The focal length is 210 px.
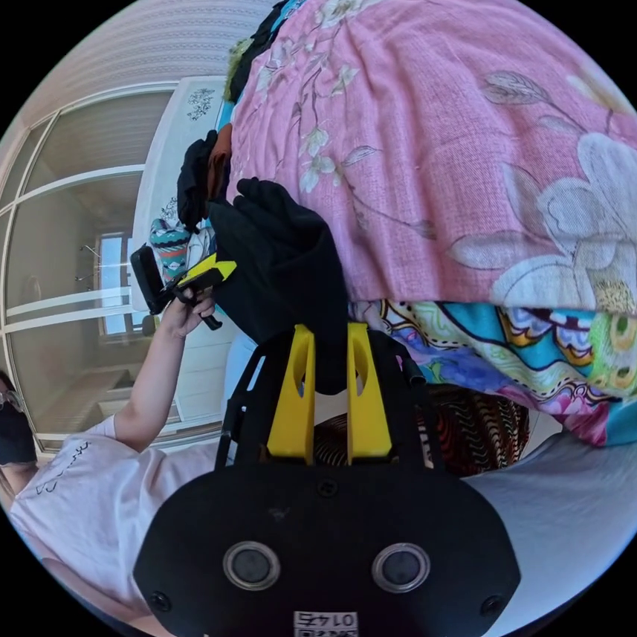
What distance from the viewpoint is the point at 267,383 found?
0.08m

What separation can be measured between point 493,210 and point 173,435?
2123 mm

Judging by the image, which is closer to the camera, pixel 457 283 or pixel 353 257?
pixel 457 283

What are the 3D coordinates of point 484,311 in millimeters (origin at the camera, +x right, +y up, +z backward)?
(80, 4, -81)

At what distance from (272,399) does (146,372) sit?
0.40 metres

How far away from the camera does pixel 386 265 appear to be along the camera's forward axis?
4.43 inches

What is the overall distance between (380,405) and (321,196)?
15.6 cm

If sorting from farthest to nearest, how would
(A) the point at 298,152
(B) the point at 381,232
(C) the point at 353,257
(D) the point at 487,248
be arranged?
1. (A) the point at 298,152
2. (C) the point at 353,257
3. (B) the point at 381,232
4. (D) the point at 487,248

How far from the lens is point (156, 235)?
24.99 inches

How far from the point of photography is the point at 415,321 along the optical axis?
0.13 m

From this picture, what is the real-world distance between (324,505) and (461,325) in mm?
104

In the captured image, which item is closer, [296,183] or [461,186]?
[461,186]

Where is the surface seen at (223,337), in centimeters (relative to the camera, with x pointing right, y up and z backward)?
(-74.5, -14.0, -153.8)

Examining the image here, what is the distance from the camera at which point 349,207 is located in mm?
130

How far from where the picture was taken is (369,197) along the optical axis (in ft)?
0.37

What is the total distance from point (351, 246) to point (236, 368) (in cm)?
44.9

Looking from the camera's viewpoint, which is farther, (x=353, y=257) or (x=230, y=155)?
(x=230, y=155)

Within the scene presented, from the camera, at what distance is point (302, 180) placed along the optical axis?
0.17 m

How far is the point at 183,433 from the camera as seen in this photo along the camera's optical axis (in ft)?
4.66

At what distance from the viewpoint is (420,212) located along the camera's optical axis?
0.09m

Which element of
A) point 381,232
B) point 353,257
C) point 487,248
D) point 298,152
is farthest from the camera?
point 298,152

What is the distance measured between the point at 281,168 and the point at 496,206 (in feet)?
0.77

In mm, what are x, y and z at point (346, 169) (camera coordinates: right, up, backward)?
(18, 105, -125)
